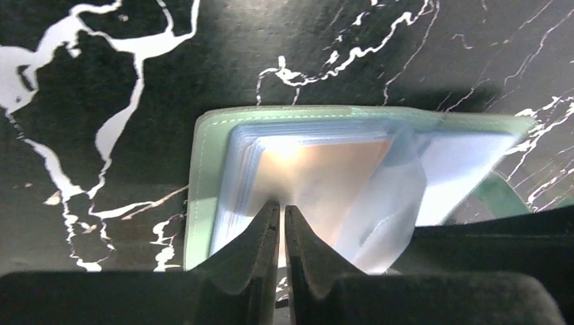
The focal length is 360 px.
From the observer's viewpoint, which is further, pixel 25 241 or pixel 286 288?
pixel 286 288

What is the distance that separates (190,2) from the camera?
0.09m

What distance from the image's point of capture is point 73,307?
0.102 feet

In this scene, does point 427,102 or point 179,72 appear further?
point 427,102

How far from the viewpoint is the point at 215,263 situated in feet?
0.28

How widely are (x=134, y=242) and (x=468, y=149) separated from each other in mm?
167

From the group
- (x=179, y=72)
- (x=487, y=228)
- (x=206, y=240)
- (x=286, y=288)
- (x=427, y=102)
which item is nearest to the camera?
(x=179, y=72)

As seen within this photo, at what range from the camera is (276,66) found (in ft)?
0.37

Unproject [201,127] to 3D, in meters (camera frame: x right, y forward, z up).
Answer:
(-0.028, 0.119, 0.011)

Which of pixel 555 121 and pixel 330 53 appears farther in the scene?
pixel 555 121

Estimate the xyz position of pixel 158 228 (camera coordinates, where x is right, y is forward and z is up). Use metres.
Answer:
(-0.056, 0.156, -0.029)

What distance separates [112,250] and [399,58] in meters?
0.14

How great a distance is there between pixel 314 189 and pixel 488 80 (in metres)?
0.09

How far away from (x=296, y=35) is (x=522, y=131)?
15.8cm

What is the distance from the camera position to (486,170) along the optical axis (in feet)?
0.68

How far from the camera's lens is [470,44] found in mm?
133

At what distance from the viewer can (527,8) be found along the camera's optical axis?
0.13 metres

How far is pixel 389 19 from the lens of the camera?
4.41 inches

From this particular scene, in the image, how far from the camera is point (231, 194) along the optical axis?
0.498 feet

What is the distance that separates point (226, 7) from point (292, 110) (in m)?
0.05

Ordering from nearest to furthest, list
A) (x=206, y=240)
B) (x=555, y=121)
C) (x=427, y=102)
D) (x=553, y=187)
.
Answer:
(x=427, y=102) → (x=206, y=240) → (x=555, y=121) → (x=553, y=187)

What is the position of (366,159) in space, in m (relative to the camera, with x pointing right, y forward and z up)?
(0.035, 0.157, 0.001)
